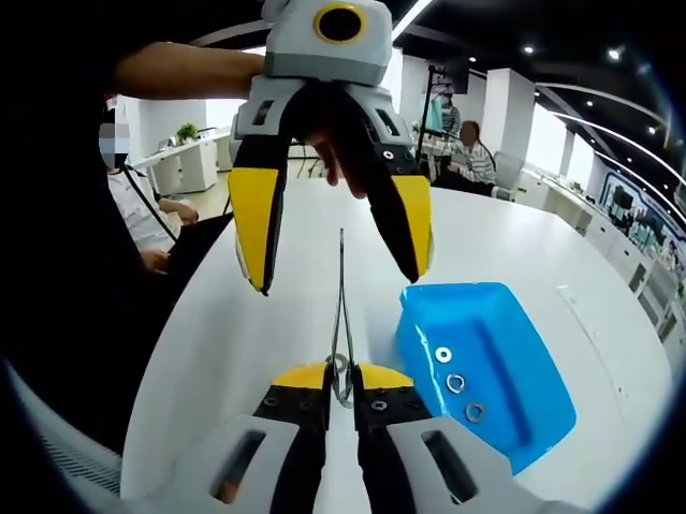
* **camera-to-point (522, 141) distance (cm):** 271
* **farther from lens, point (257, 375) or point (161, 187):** point (161, 187)
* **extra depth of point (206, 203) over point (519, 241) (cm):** 194
